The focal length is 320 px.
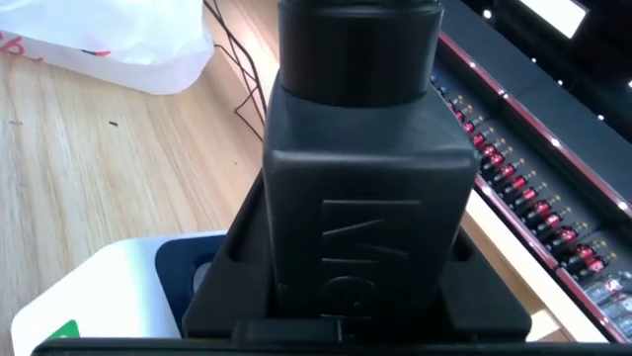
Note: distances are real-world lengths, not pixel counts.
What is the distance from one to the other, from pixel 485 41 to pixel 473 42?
0.062 metres

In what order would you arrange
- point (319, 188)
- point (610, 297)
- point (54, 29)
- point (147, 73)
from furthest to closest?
1. point (610, 297)
2. point (147, 73)
3. point (54, 29)
4. point (319, 188)

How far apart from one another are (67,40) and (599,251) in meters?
1.866

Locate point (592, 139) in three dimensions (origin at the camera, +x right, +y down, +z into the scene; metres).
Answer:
(1.280, -0.173, 1.447)

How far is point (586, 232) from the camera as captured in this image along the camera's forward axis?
1.395m

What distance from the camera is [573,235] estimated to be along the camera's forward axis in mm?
1399

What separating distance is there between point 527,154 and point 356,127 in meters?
1.807

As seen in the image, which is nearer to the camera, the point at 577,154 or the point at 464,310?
the point at 464,310

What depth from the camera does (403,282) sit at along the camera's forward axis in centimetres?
7.2

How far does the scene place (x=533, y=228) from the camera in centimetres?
143.4

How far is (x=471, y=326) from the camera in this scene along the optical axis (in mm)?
67

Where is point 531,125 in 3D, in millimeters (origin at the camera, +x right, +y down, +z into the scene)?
(1033, -249, 1497)

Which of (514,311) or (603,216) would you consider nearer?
(514,311)

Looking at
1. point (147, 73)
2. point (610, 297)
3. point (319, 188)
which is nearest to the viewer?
point (319, 188)

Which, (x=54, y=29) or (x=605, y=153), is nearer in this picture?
(x=54, y=29)

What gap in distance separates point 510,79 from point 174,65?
1803 millimetres

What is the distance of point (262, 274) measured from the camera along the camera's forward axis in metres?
0.077

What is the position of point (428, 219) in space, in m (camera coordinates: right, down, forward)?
(0.022, 0.008, 0.062)

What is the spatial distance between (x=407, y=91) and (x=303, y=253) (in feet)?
0.132

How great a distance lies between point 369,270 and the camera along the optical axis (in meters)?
0.070

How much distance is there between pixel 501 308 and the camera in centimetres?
7.1

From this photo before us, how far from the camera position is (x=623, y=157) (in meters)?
1.400

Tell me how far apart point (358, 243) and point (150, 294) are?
0.223 feet
